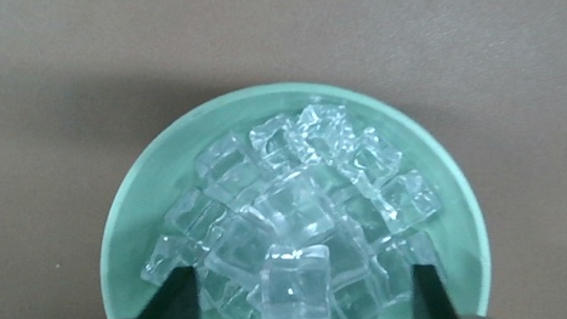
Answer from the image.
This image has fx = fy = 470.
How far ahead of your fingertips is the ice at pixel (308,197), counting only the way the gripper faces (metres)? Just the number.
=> 0.024
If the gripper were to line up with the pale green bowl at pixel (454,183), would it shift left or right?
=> right
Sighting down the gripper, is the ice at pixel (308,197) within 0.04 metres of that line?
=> Yes
